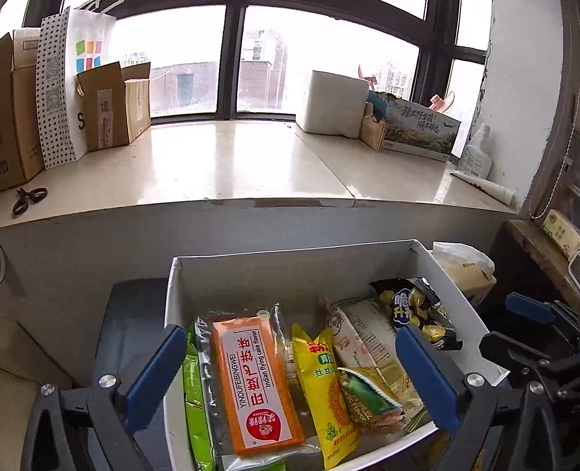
the depth at the orange flying-cake pack located at 253,384?
The orange flying-cake pack located at 253,384 sits about 6.9 inches away.

Straight-line distance, the green pack located at 197,417 to the yellow pack located at 325,388?
It's about 4.1 inches.

Find the distance between the yellow pack located at 325,388 and the camera.
Around 6.7 inches.

Do you think the green pack located at 197,417 or the spot at 498,180 is closer to the camera?
That would be the green pack located at 197,417.

What's the distance to the black-and-yellow chip bag located at 418,307 from the camera position?
That's 9.6 inches.

how far between the black-and-yellow chip bag located at 418,307 and the orange flying-cake pack located at 253,384
About 7.4 inches, straight-line.

